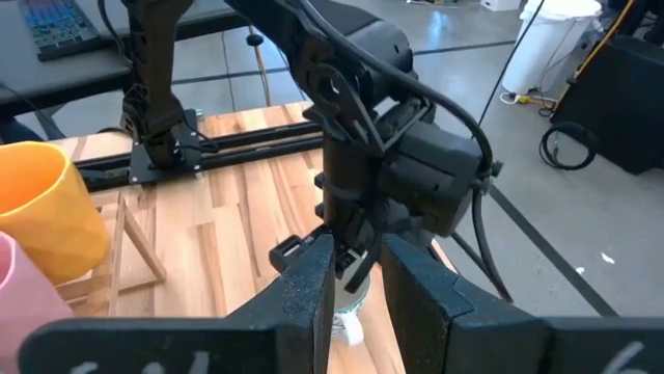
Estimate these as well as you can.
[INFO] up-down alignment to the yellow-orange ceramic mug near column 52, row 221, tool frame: 5.4 cm down
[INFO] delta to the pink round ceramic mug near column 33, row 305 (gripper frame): 19.6 cm left, 8.6 cm down, 7.2 cm forward
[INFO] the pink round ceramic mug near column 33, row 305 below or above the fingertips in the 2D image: below
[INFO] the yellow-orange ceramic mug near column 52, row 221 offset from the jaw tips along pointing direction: 12.7 cm
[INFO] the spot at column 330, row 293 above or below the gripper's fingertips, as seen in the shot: below
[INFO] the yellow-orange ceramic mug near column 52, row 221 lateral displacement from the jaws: 21.8 cm left
